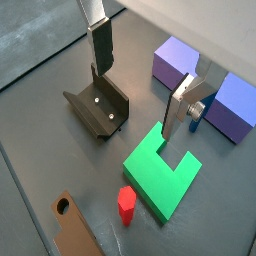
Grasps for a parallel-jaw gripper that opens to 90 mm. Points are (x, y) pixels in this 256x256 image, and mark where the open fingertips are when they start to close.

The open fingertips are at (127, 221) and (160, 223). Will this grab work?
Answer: No

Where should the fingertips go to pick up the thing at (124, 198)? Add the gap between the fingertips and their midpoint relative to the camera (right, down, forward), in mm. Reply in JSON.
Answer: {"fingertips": [[111, 205], [142, 207]], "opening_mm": 42, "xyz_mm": [2, 78, 205]}

